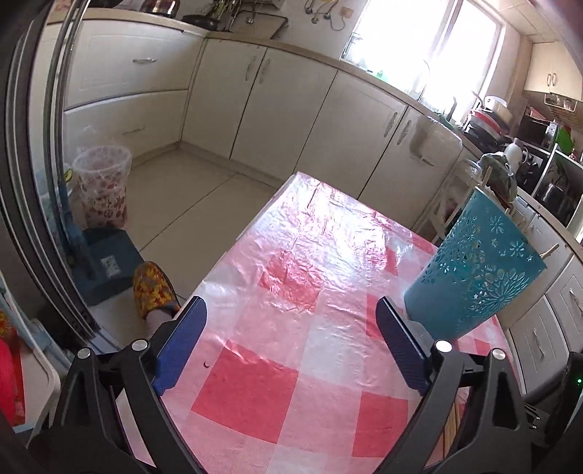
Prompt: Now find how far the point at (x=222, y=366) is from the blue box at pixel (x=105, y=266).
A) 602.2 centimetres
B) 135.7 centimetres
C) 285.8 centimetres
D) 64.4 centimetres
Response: D

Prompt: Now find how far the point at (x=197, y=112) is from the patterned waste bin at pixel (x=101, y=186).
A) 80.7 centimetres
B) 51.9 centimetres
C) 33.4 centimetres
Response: A

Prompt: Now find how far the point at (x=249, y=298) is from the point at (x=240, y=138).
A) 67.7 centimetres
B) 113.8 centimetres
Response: B

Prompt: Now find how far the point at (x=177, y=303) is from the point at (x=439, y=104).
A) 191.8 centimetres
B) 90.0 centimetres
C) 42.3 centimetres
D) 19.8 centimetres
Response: A

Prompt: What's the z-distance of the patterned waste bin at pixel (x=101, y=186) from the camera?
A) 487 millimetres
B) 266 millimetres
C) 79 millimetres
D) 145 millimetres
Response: A

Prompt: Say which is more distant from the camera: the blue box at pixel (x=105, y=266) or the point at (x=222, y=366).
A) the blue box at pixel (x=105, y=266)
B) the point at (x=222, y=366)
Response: A

